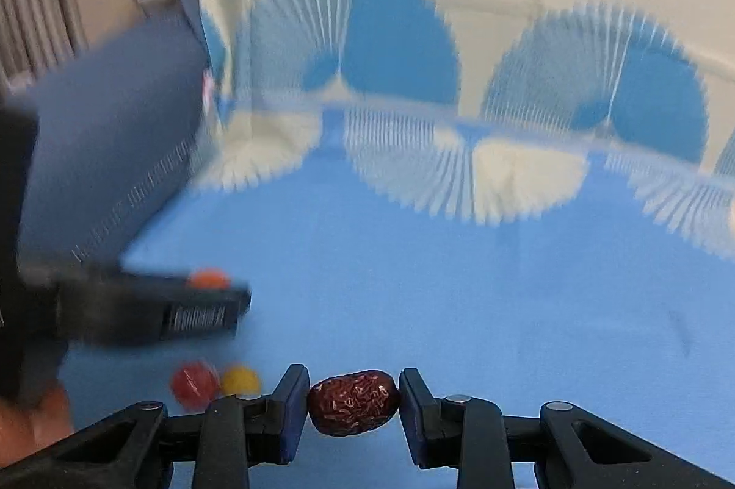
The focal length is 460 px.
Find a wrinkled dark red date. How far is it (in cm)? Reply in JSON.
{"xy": [356, 402], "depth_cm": 13.2}
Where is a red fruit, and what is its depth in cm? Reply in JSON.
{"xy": [193, 383], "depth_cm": 26.3}
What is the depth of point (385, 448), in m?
0.25
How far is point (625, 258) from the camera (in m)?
0.35
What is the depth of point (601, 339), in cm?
29.2
